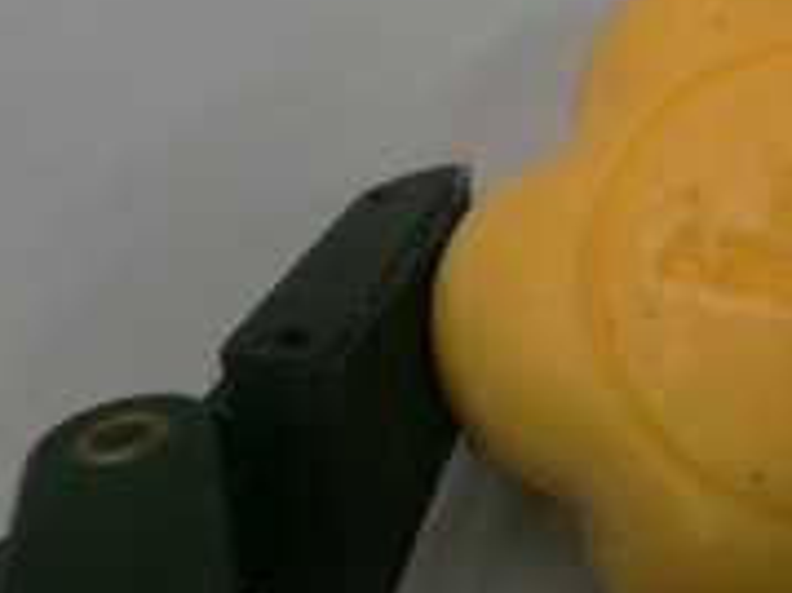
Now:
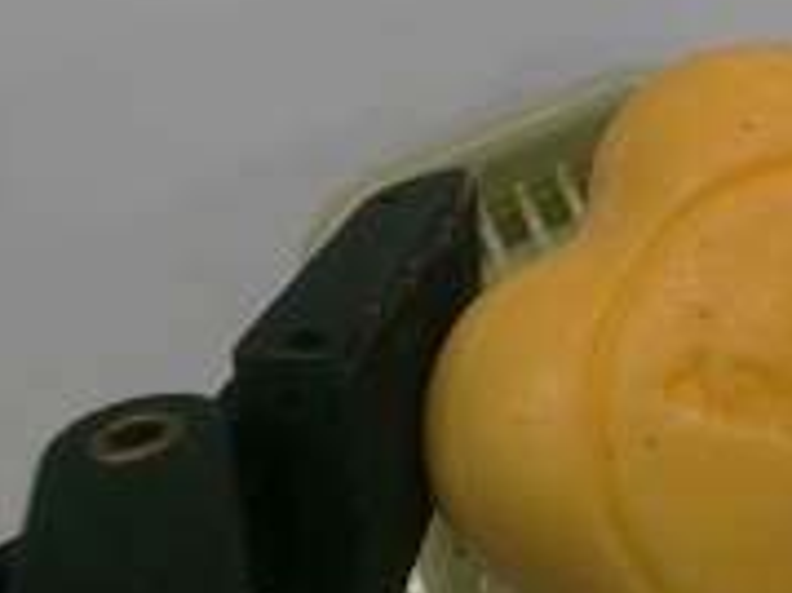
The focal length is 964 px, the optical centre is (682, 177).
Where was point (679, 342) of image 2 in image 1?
moved
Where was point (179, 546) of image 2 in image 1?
on the gripper
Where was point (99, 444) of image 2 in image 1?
on the gripper
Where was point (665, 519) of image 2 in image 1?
moved
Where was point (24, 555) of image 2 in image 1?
on the gripper
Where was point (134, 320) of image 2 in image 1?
out of view
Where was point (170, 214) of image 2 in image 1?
out of view
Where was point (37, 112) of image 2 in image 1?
out of view
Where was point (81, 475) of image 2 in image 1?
on the gripper
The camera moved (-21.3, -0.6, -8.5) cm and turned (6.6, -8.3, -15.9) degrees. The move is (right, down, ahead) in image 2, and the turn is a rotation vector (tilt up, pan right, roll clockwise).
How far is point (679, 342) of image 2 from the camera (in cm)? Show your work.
Same point in image 1: it moved, so can't triangulate
Depth ~ 6.8 cm
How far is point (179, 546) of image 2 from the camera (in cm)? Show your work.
Same point in image 1: it moves with the camera, so can't triangulate
Depth ~ 5.5 cm
